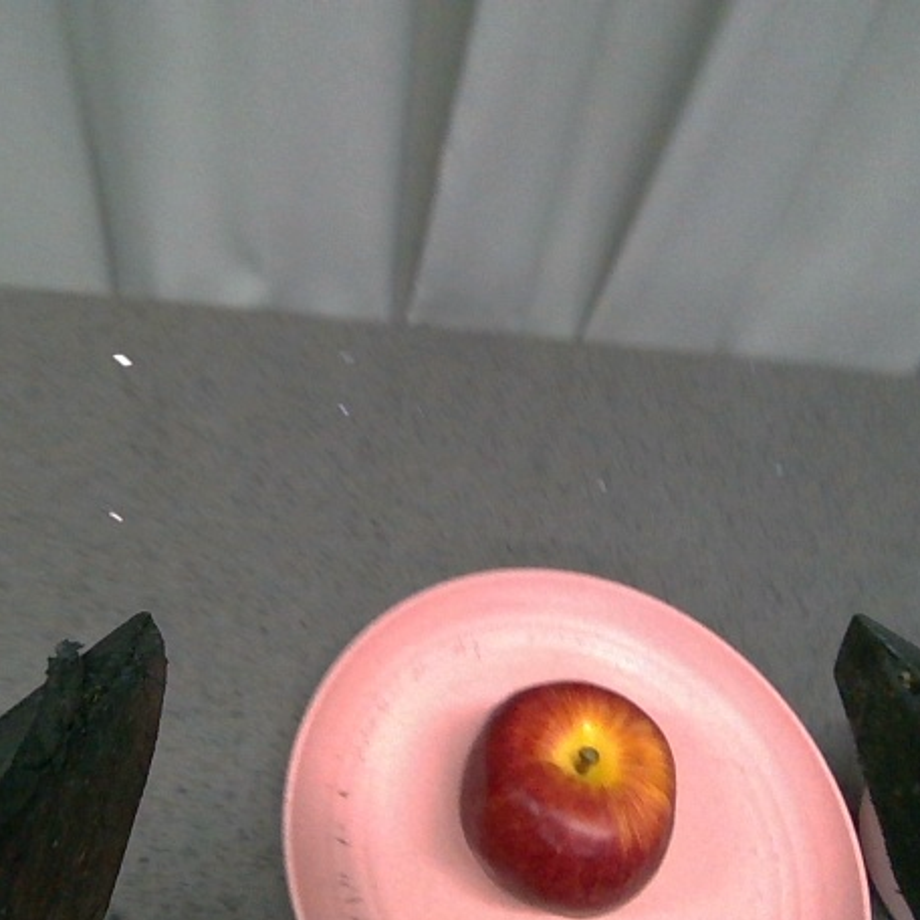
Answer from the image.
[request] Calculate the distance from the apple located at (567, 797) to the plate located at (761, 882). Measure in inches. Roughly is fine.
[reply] 5 inches.
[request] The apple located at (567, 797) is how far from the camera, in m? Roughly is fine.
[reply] 0.26 metres.
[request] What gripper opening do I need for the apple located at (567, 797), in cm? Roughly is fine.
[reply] 7 centimetres.
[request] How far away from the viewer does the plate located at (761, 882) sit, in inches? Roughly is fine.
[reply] 13 inches.
